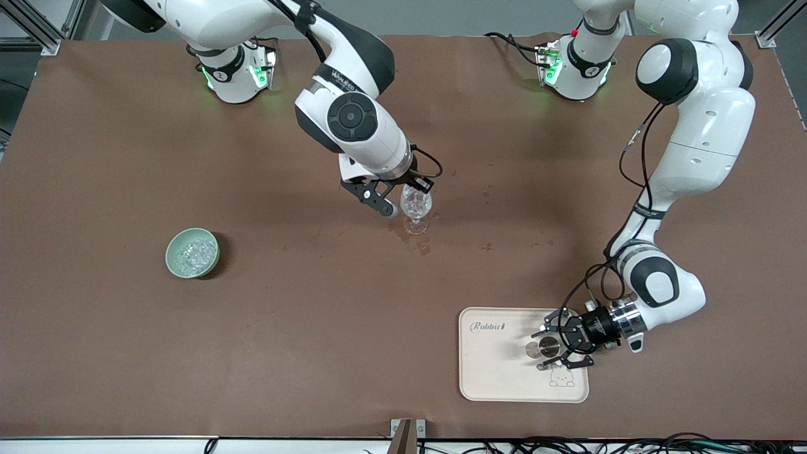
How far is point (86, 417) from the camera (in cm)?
98.1
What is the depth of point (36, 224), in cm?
116.4
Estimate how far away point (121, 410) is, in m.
0.989
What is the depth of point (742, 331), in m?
1.023
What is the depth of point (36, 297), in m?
1.084
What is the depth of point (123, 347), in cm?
104.5
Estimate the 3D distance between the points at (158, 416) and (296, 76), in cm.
102.2
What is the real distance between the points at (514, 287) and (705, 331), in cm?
47.4
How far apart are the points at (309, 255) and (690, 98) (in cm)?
90.5
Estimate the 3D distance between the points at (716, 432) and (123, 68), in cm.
192.8
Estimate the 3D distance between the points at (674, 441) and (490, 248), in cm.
60.1
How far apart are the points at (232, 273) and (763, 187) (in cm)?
148.2
